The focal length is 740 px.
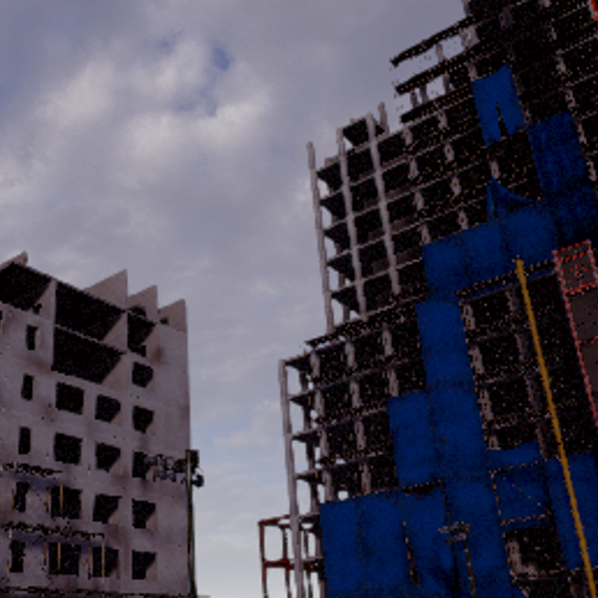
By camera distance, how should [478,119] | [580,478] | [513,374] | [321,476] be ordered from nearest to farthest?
[580,478]
[513,374]
[321,476]
[478,119]

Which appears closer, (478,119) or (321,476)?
(321,476)

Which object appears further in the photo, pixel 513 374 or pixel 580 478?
pixel 513 374

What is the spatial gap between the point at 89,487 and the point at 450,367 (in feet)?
103

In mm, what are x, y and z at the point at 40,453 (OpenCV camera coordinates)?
(-18667, 11213, 51527)

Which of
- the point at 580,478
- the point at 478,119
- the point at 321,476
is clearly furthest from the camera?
the point at 478,119

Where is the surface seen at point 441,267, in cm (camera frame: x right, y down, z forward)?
(1342, -272, 7253)

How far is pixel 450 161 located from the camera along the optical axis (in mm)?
78022

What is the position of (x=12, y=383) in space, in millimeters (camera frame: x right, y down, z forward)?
(-20596, 6179, 51499)

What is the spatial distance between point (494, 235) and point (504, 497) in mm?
24636

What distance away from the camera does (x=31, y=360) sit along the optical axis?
176ft

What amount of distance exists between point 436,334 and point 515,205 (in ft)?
48.0

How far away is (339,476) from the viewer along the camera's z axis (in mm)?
72502

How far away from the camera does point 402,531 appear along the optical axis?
61303mm

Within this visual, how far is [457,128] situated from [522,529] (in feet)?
133

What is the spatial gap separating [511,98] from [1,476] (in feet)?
188

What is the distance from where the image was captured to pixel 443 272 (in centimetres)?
7220

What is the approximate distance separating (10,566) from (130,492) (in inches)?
503

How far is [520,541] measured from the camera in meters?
61.8

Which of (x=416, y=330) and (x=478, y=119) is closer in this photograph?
(x=416, y=330)

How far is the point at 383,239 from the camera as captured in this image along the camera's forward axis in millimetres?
80178

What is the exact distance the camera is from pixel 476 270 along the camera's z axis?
7041 centimetres

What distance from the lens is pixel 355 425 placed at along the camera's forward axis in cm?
6916
